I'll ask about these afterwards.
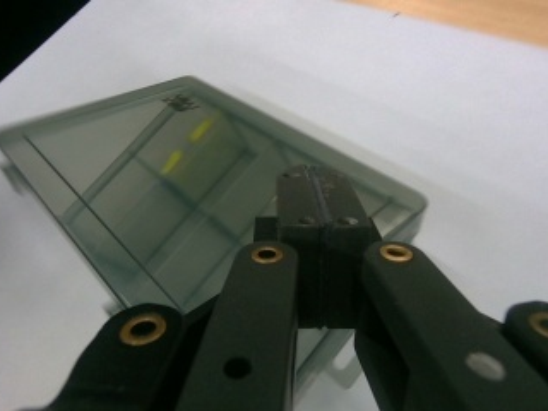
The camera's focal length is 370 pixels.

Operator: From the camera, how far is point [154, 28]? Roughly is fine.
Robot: 0.42 m
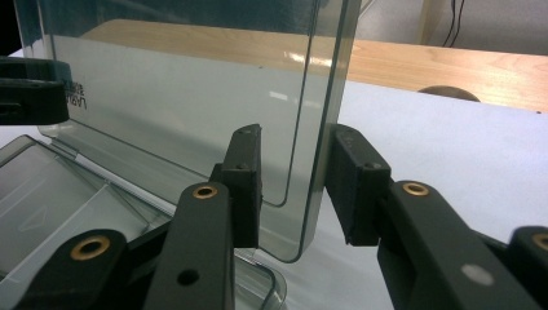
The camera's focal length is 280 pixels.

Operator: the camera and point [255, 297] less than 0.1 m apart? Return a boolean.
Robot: False
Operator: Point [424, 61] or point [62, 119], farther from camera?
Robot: Point [424, 61]
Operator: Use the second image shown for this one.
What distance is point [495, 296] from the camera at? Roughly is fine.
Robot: 0.04 m
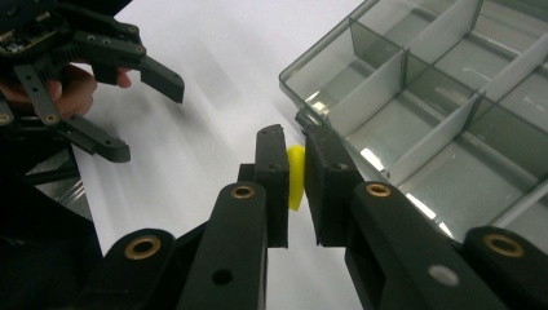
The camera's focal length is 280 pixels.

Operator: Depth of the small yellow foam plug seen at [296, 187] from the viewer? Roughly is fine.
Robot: 0.10 m
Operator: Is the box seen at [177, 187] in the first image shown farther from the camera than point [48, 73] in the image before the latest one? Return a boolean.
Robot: True
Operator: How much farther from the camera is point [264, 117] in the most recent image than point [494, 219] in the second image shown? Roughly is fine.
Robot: 0.10 m
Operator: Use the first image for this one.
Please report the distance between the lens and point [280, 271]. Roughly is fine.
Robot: 0.07 m
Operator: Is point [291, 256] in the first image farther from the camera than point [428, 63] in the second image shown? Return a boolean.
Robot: False
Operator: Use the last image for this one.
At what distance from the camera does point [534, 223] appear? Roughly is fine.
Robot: 0.15 m
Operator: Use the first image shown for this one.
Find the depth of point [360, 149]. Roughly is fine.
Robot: 0.26 m
